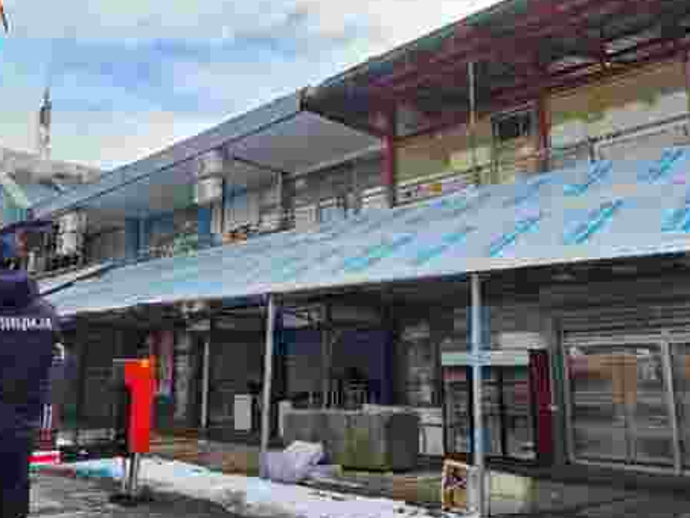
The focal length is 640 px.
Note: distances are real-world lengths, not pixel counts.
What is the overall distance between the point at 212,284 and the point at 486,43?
250 inches

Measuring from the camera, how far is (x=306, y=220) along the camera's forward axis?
16190 mm

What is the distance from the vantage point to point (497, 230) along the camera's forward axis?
24.8ft

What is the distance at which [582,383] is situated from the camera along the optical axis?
10.5 m

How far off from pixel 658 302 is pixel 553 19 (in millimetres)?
4857

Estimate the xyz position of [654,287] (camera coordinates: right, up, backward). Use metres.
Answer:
(4.68, -0.41, -9.73)

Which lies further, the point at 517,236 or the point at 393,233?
the point at 393,233

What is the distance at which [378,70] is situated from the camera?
12658 millimetres

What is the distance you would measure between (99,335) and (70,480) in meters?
11.9

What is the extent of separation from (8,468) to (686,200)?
606 centimetres

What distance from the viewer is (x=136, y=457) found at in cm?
750

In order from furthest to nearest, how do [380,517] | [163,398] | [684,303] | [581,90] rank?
[163,398]
[581,90]
[684,303]
[380,517]

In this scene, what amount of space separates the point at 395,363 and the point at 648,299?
16.4 ft

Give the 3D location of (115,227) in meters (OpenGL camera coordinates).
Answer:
(-8.30, 1.16, -23.09)

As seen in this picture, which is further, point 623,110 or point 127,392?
point 623,110

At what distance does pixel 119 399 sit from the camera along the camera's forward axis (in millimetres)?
7568

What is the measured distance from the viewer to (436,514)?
22.3 ft

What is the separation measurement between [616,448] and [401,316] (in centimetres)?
455

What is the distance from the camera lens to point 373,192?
14637 millimetres

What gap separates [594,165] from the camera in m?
9.69

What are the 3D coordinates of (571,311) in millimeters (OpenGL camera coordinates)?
(3728, -845, -10581)

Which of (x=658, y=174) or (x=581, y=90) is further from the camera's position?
(x=581, y=90)

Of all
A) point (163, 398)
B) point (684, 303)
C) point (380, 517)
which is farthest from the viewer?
point (163, 398)
